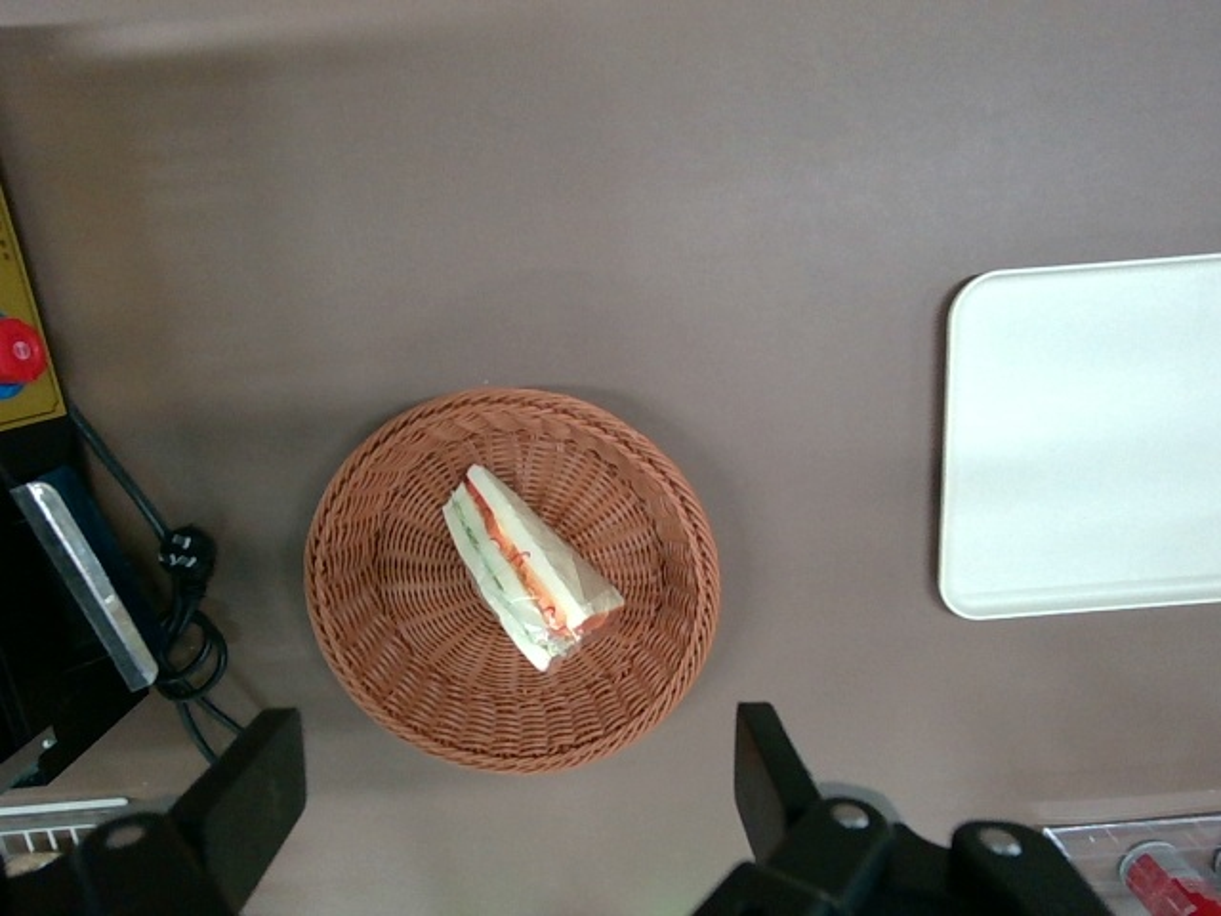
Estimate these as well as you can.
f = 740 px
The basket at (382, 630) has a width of 12 inches.
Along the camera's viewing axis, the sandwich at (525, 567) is 19 inches out.
